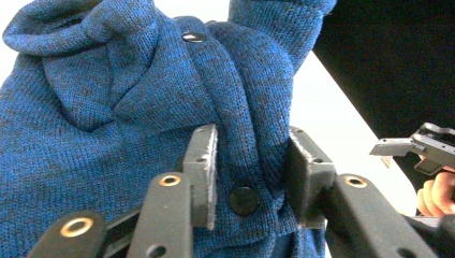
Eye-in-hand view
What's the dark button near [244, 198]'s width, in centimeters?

1.2 centimeters.

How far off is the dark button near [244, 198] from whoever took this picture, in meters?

0.100 meters.

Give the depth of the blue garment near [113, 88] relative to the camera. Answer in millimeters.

137 millimeters.

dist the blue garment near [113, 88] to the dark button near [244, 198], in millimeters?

99 millimeters.

